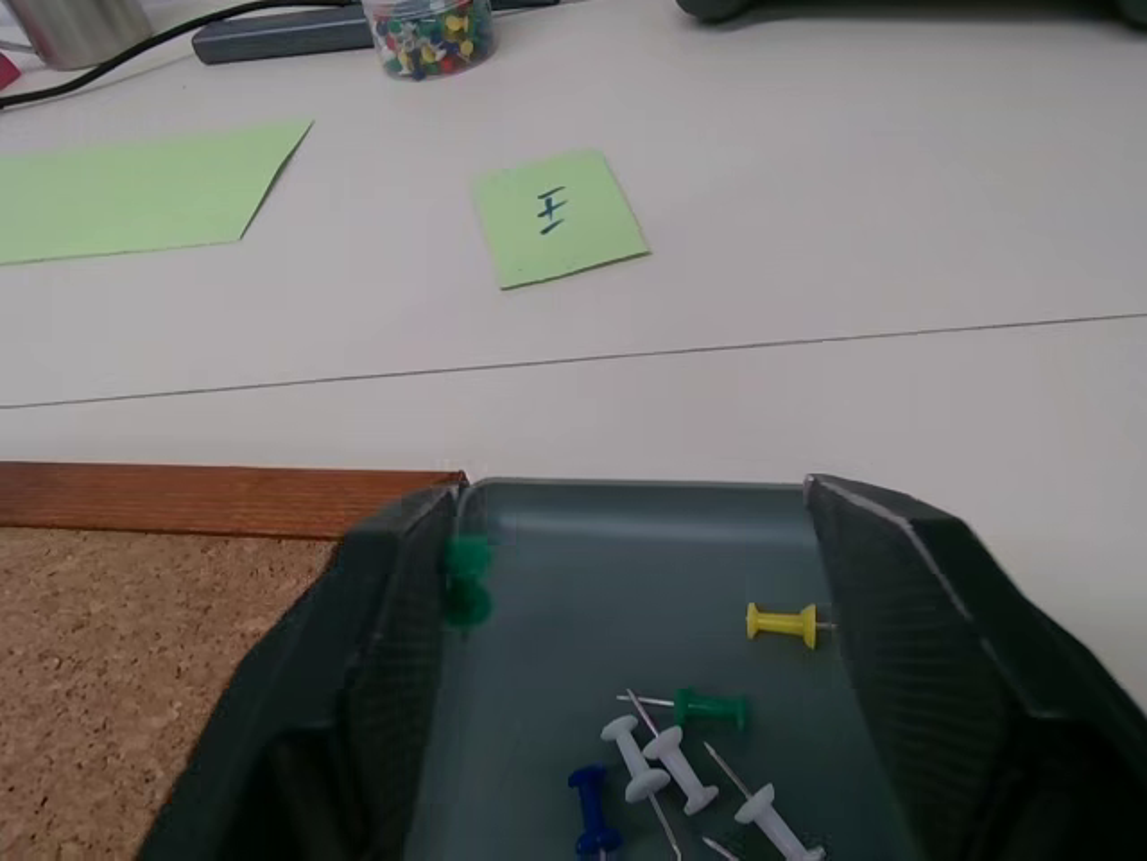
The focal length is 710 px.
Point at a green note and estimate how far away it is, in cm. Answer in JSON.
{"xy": [556, 214], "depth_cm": 26.9}
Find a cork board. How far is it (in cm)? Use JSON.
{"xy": [126, 628], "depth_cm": 15.6}
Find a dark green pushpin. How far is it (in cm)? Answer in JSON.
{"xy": [687, 704], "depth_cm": 13.8}
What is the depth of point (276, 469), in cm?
17.7
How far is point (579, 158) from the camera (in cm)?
29.4
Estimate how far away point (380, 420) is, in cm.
20.6
